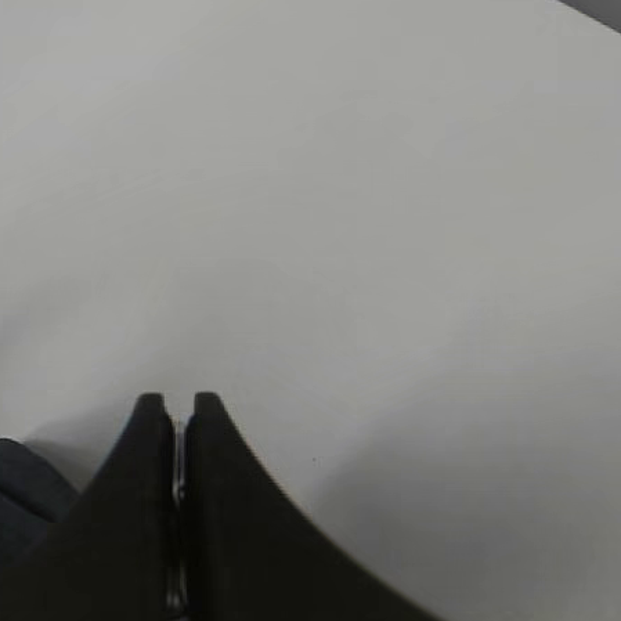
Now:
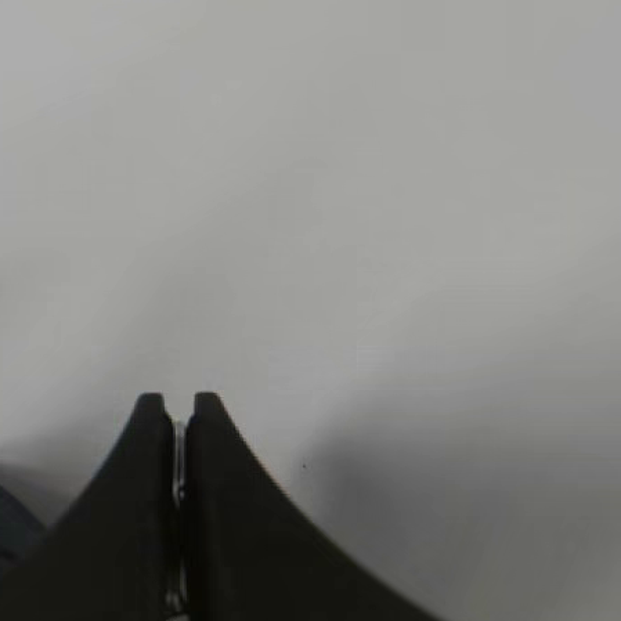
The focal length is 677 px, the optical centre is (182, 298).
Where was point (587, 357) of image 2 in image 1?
[551, 373]
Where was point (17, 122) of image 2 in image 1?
[68, 147]
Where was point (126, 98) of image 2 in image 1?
[166, 132]
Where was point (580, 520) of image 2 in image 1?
[540, 509]
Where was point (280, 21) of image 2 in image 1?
[303, 73]
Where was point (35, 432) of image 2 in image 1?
[76, 417]
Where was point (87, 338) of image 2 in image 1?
[125, 338]
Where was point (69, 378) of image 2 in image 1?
[108, 372]
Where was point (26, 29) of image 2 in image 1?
[79, 66]
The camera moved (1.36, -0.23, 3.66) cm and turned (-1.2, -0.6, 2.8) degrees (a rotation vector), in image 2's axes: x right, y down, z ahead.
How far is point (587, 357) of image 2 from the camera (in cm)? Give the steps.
In image 1: (551, 373)
Lens distortion: small
Without the rotation = (551, 373) rotated by (1.2, 0.6, -2.8) degrees = (562, 341)
Shift in x = 562 − 587 = -25 px
Pixels from centre = 562 − 182 = 380 px
Depth = (focal length × move right − pixels from centre × move ahead) / shift = (677 × 1.36 − 380 × 3.66) / (-25) = (920.72 − 1390.8) / (-25) = -470.08 / (-25) = 18.8 cm
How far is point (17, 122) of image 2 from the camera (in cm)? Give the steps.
In image 1: (68, 147)
Lens distortion: small
Without the rotation = (68, 147) rotated by (1.2, 0.6, -2.8) degrees = (67, 138)
Shift in x = 67 − 17 = 50 px
Pixels from centre = 67 − 182 = -115 px
Depth = (focal length × move right − pixels from centre × move ahead) / shift = (677 × 1.36 − (-115) × 3.66) / 50 = (920.72 − (-420.9)) / 50 = 1341.62 / 50 = 26.8 cm
